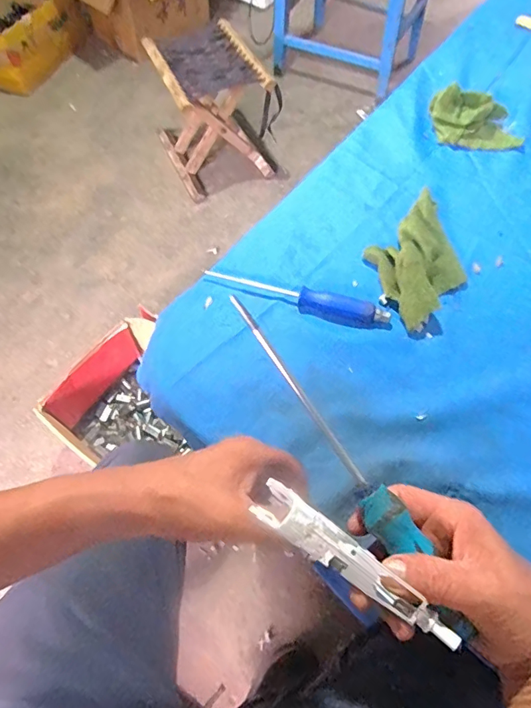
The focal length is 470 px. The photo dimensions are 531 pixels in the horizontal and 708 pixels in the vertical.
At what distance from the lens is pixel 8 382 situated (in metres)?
1.14

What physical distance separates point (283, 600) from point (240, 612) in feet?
0.28

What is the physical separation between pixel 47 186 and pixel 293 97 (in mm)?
853

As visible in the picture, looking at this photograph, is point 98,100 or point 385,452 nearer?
point 385,452

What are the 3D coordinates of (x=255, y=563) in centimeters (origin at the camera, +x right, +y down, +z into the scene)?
(-1.9, 40.8, 92.3)

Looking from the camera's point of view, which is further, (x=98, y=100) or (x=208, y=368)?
(x=98, y=100)

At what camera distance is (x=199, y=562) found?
0.95m

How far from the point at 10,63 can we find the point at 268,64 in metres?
0.89

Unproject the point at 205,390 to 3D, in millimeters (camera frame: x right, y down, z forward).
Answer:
(-56, 33, 438)

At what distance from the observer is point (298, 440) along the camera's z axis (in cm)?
41.2

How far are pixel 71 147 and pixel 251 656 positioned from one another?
1412 mm

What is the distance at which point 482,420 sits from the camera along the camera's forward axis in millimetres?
416

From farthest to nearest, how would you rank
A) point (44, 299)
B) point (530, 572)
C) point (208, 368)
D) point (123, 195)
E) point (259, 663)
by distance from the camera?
point (123, 195), point (44, 299), point (259, 663), point (208, 368), point (530, 572)

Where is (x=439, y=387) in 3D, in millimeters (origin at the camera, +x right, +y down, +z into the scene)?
(159, 31, 432)

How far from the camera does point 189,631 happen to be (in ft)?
2.94

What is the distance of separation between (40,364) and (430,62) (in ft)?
3.34

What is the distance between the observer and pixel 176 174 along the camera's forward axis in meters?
1.44

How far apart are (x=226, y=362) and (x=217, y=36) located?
1.18 metres

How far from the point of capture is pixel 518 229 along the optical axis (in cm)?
53.2

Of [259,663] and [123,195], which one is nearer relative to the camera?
[259,663]

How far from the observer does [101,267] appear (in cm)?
135.2

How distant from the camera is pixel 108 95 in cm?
154.5

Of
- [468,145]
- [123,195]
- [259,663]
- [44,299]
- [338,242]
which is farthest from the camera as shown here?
[123,195]
